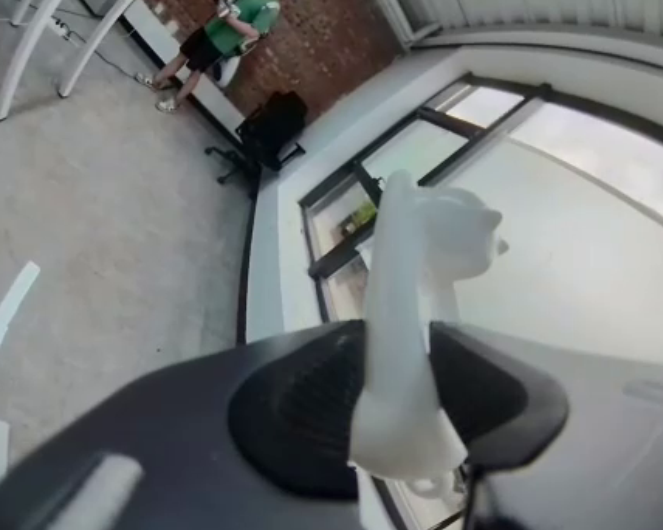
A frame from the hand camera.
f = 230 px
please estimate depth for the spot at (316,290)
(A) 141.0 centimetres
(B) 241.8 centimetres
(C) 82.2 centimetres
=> (A)
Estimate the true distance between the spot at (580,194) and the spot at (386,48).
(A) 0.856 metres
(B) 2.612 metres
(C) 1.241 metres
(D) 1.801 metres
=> (B)
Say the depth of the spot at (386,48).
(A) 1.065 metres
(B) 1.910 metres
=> (B)
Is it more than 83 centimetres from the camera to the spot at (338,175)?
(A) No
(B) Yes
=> (B)
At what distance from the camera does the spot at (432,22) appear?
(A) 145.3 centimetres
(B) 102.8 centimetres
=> (A)
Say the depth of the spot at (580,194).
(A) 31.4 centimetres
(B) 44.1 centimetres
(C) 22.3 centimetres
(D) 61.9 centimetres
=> (D)
